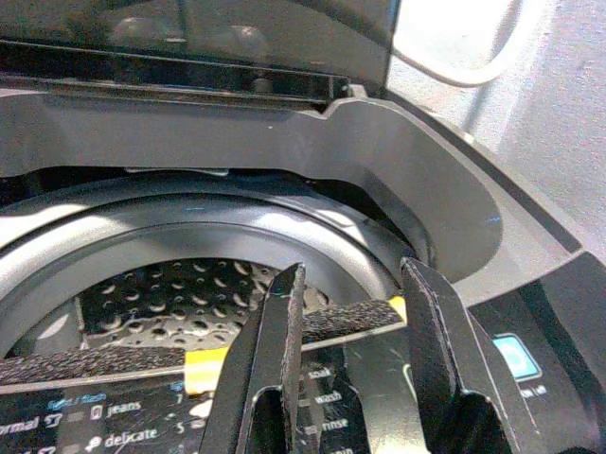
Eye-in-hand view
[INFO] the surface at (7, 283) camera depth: 34 cm
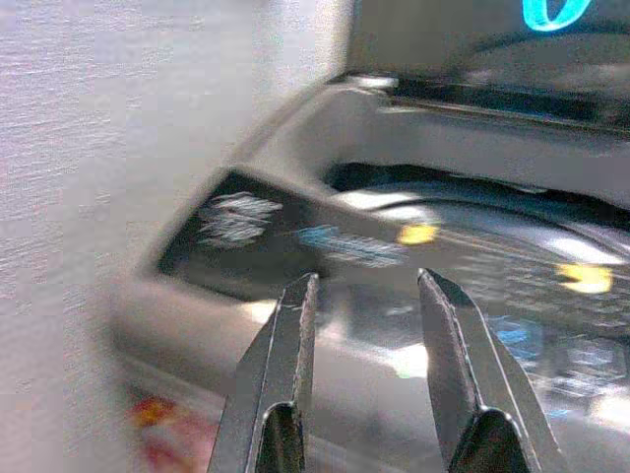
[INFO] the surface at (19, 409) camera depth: 30 cm
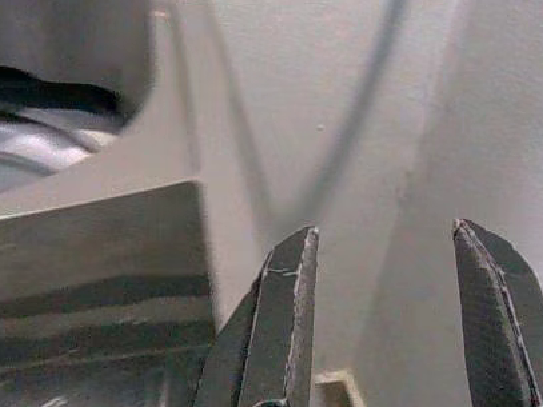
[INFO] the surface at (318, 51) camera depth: 61 cm
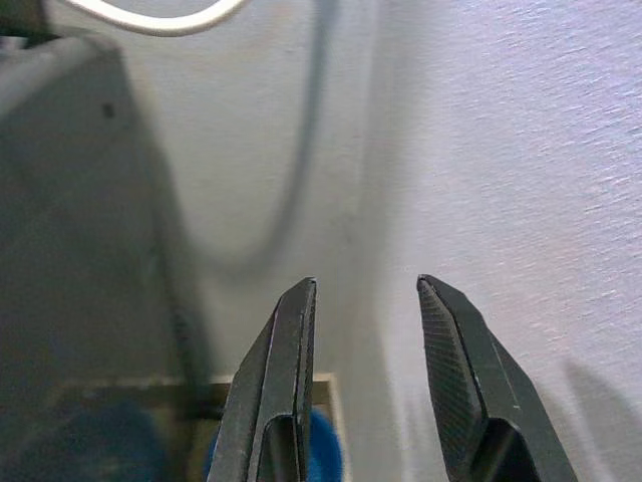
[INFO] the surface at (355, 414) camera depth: 74 cm
